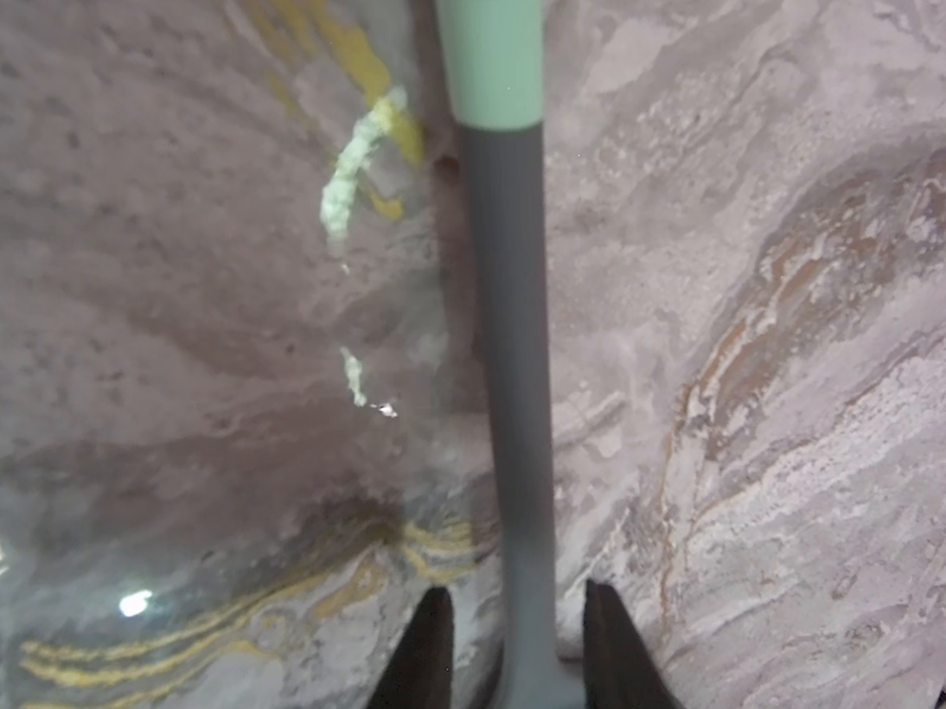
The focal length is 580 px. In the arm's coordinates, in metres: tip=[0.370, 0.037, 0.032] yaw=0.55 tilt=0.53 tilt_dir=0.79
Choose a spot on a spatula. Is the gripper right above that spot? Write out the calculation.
Spatula: at (523, 411)
Going straight down, the gripper lands at: (465, 539)
Error right in the picture ≈ 0.007 m
Error up in the picture ≈ 0.029 m
Picture right, in the arm's axes = (cos(yaw), sin(yaw)) = (cos(0.55), sin(0.55)) = (0.853, 0.523)
Picture up, in the arm's axes = (-sin(yaw), cos(yaw)) = (-0.523, 0.853)
Move = error right × picture right + error up × picture up = 0.007 × (0.853, 0.523) + 0.029 × (-0.523, 0.853) = (-0.009, 0.028) m
Target = tip + move = (0.370, 0.037) + (-0.009, 0.028) = (0.361, 0.065) m
Distance to move = √((-0.009)² + 0.028²) = 0.029 m
Lined up (within 0.02 m)? 0.029 ≥ 0.02, so no
